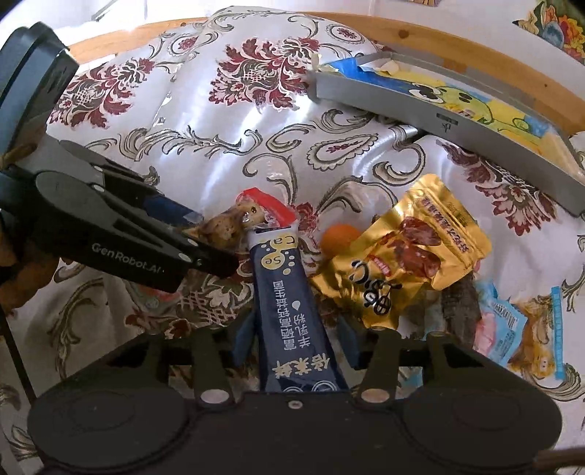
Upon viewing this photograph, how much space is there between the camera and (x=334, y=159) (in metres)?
0.230

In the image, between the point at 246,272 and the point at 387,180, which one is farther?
the point at 387,180

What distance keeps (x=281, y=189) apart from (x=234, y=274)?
0.099 metres

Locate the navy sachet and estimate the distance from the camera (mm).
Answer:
(293,303), 142 mm

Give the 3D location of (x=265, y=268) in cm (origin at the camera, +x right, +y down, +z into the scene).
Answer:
(-1.9, 1.1, 17.2)

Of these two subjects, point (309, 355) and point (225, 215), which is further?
point (225, 215)

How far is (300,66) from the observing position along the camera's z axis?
319mm

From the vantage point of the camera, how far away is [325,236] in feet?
0.665

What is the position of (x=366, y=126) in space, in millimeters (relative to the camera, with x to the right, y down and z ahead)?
(83, -147, 290)

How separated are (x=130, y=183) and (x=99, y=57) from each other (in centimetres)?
46.9

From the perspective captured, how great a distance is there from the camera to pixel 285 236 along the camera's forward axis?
0.646 feet

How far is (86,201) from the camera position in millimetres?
94

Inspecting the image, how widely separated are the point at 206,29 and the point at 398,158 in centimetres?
38.5

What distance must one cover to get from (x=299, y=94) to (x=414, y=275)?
28.4 centimetres

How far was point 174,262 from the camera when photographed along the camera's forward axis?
0.371ft

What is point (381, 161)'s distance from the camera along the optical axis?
231 millimetres

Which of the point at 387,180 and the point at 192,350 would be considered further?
the point at 387,180

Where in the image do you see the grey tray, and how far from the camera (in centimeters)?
[439,121], 23.0 centimeters

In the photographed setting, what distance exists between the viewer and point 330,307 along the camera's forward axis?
0.165 m
